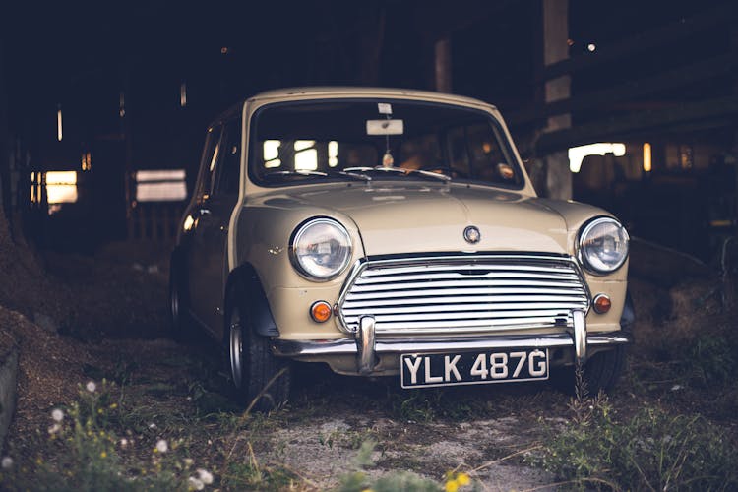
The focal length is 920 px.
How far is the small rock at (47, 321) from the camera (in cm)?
559.8
